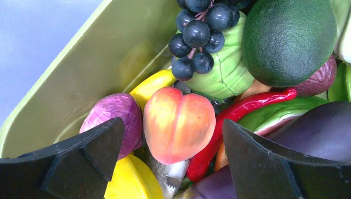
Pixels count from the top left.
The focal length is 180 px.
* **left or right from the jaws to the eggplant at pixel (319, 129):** right
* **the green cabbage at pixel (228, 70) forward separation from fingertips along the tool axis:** 40 mm
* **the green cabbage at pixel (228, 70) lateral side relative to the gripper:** right
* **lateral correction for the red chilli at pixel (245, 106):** right
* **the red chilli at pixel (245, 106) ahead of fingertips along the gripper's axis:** 31 mm
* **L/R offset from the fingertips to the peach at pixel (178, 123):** 6 mm right
